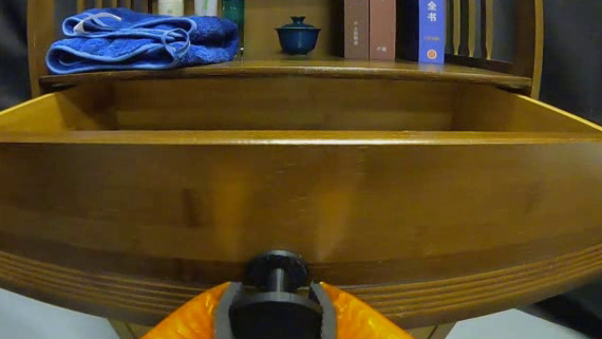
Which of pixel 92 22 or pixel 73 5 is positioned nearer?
pixel 92 22

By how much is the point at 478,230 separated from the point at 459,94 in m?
0.329

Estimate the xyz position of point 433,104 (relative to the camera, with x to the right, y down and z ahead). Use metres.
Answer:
(0.172, -0.094, 0.416)

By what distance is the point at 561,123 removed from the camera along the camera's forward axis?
23.4 cm

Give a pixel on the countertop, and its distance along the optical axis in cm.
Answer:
(324,67), 29.3 cm

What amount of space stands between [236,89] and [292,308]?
336 millimetres

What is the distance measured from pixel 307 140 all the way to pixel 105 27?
0.985 feet

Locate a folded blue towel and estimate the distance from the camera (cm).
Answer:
(139, 41), 27.5 cm

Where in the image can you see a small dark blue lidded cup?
[297, 34]

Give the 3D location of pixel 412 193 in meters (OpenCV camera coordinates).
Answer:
(0.046, 0.012, 0.137)

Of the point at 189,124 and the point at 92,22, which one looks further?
the point at 189,124

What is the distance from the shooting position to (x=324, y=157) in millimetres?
129

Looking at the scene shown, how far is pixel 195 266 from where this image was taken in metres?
0.146

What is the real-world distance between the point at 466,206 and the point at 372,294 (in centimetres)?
6.4

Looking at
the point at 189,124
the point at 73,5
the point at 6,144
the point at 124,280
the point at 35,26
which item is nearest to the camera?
the point at 6,144

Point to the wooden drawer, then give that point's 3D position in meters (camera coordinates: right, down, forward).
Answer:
(281, 207), at (-0.008, 0.017, 0.137)

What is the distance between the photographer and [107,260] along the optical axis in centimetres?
14.4

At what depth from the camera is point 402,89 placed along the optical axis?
0.404m

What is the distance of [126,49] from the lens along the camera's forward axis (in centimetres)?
27.2

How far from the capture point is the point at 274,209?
137 millimetres

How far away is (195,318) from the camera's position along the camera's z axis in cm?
10.5
